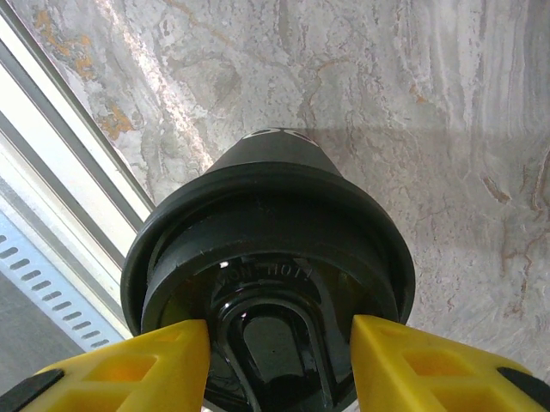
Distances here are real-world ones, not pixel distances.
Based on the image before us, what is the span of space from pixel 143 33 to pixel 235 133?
6.9 cm

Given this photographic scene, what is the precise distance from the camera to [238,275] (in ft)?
0.275

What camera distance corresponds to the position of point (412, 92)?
0.595 feet

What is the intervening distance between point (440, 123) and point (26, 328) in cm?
33.8

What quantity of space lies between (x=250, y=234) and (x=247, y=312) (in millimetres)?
23

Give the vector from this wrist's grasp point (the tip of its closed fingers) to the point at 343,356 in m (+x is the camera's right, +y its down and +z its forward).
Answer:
(0.018, 0.008, 0.004)

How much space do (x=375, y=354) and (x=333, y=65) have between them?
15.0 cm

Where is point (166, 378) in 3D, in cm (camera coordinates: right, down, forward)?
(-2.0, 3.2, 6.2)

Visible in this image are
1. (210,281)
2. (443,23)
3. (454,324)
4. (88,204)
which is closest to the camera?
(210,281)

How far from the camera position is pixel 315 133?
19.3 centimetres

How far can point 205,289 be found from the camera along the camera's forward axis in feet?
0.282

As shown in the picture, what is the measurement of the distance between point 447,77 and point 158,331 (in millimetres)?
183

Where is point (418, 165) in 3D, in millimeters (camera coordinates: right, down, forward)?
(85, -25, 199)

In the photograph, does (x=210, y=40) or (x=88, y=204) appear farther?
(x=88, y=204)

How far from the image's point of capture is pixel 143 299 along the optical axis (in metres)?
0.101

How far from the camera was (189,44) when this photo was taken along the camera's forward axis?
0.174m

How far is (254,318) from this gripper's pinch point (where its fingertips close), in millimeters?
12

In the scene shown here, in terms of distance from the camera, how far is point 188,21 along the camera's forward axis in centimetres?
16.9

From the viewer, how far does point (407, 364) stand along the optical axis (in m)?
0.065

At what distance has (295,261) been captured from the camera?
0.271 ft

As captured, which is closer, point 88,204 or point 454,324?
point 88,204

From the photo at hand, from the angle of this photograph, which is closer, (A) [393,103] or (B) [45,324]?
(A) [393,103]

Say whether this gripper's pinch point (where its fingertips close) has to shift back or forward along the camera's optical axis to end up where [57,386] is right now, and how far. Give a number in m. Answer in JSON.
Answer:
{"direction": "back", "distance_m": 0.034}

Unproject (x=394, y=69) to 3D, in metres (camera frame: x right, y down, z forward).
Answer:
(0.062, -0.072, 0.177)

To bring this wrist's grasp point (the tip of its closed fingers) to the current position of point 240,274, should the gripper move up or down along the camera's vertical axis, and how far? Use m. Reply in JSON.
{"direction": "up", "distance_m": 0.019}

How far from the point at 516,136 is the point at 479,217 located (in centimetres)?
5.3

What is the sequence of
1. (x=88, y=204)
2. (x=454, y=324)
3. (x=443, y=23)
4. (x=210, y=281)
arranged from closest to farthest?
(x=210, y=281), (x=443, y=23), (x=88, y=204), (x=454, y=324)
